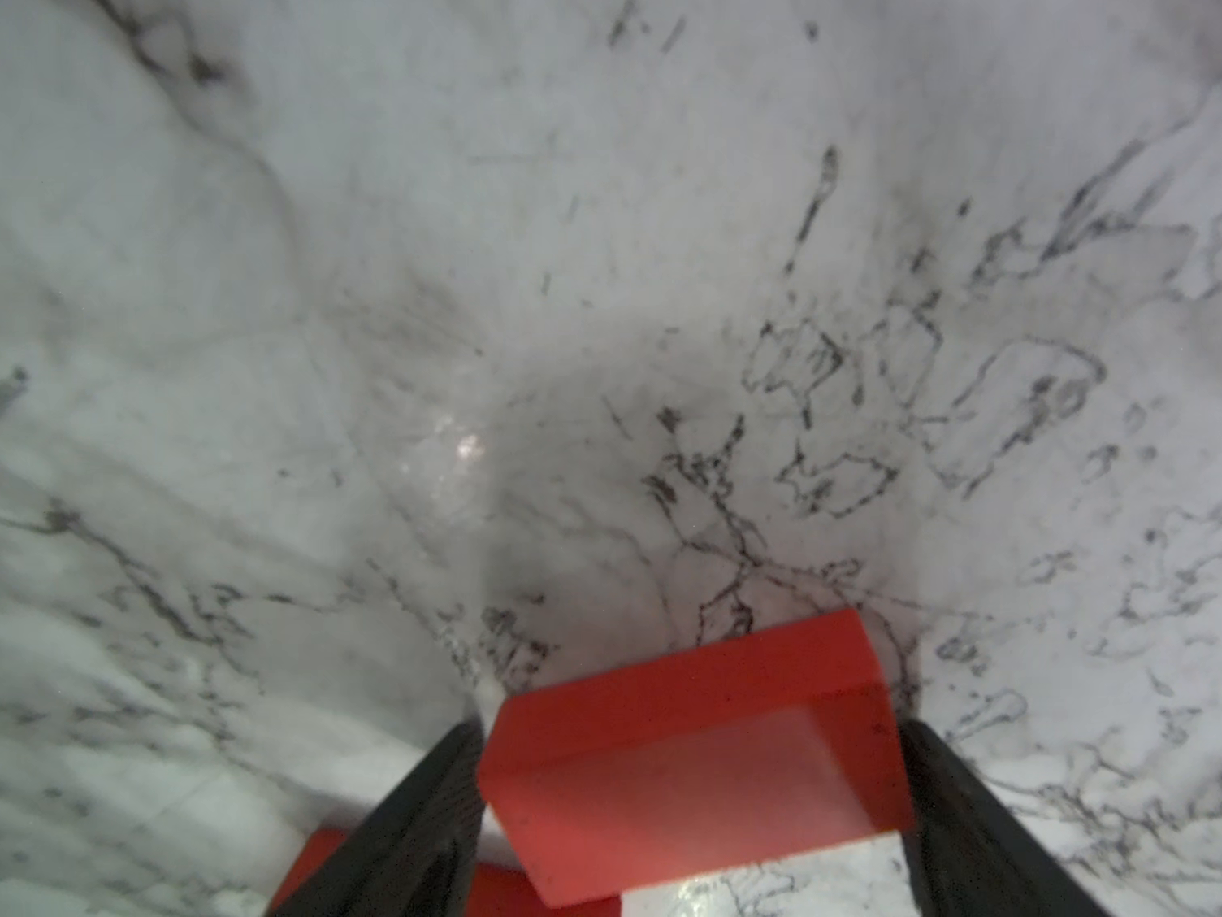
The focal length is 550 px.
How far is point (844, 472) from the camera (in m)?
0.073
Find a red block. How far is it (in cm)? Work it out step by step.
Pixel: (778, 752)
Edge pixels: (495, 810), (892, 715)
Apparent size = √((892 - 495)² + (810 - 715)²) = 408 px
True size ≈ 5.7 cm
Distance = focal length · true size / apparent size = 550 · 5.7 / 408 = 7.7 cm
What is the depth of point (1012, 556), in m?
0.078
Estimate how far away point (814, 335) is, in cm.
6.7
